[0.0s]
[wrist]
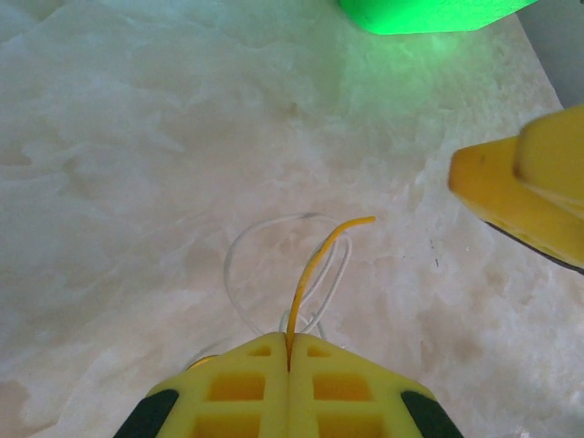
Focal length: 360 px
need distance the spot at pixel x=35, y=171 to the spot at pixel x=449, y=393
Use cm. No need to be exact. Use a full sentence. The spot at pixel x=35, y=171 and the spot at pixel x=449, y=393 sit about 28 cm from each other.
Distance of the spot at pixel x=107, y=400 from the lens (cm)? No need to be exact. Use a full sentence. The range from the camera to the spot at pixel x=107, y=400 is 15 cm.
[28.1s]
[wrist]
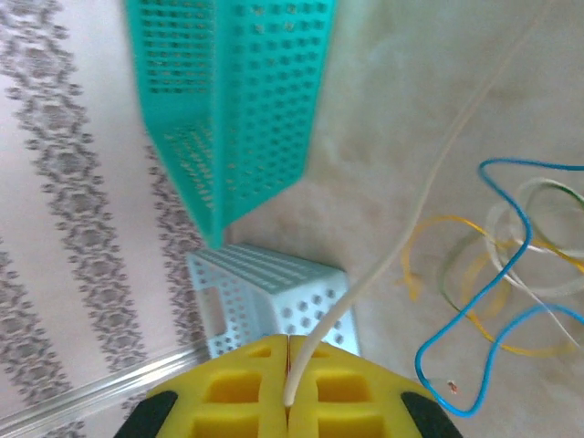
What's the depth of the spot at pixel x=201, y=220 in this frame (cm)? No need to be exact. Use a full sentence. The spot at pixel x=201, y=220 appears at a camera distance of 33 cm.
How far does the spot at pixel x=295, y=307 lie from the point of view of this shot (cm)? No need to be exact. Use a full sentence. The range from the camera to the spot at pixel x=295, y=307 is 30 cm.
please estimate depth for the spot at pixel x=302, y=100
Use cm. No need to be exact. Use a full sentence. From the lens, the spot at pixel x=302, y=100 is about 28 cm away.
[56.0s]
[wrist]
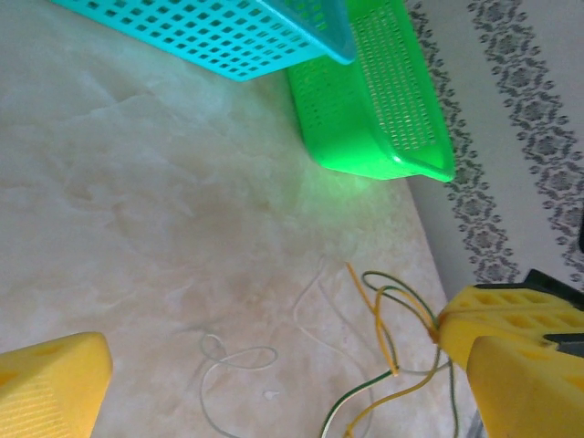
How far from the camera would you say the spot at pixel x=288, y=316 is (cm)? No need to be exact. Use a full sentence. The spot at pixel x=288, y=316 is at a depth of 30 cm.
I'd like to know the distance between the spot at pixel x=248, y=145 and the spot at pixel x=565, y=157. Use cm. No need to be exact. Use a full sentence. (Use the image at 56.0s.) Going straight from the spot at pixel x=248, y=145 to the spot at pixel x=565, y=157 covers 52 cm.
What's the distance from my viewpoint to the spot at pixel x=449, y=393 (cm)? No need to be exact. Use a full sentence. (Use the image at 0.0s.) The distance from the camera to the spot at pixel x=449, y=393 is 24 cm.
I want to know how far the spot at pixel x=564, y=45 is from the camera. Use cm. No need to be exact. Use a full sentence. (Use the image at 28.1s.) The z-distance from the camera to the spot at pixel x=564, y=45 is 15 cm.
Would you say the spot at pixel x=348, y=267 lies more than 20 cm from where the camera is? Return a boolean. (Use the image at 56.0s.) true
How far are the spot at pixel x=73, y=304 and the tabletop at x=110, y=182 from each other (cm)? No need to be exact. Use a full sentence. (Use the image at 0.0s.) The spot at pixel x=73, y=304 and the tabletop at x=110, y=182 are 6 cm apart.
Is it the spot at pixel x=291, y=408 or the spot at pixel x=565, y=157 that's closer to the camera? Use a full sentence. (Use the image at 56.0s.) When the spot at pixel x=291, y=408 and the spot at pixel x=565, y=157 are compared by distance to the camera, the closer is the spot at pixel x=291, y=408.
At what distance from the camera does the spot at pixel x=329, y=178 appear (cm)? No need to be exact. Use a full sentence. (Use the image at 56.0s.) In camera coordinates, the spot at pixel x=329, y=178 has a depth of 42 cm.
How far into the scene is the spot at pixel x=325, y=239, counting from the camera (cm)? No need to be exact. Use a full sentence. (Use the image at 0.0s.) The camera is separated from the spot at pixel x=325, y=239 by 22 cm.
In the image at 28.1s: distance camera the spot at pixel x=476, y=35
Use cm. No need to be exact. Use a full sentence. The depth of the spot at pixel x=476, y=35 is 18 cm.
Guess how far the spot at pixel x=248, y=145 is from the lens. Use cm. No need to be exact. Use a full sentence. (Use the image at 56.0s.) In camera coordinates, the spot at pixel x=248, y=145 has a depth of 33 cm.
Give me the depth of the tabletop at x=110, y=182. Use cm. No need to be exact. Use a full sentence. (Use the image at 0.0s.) In camera coordinates, the tabletop at x=110, y=182 has a depth of 17 cm.
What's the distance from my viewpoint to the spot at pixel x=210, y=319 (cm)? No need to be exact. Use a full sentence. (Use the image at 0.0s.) The spot at pixel x=210, y=319 appears at a camera distance of 18 cm.
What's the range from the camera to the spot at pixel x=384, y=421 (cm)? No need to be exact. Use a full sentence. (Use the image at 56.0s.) Measured from the camera, the spot at pixel x=384, y=421 is 36 cm away.
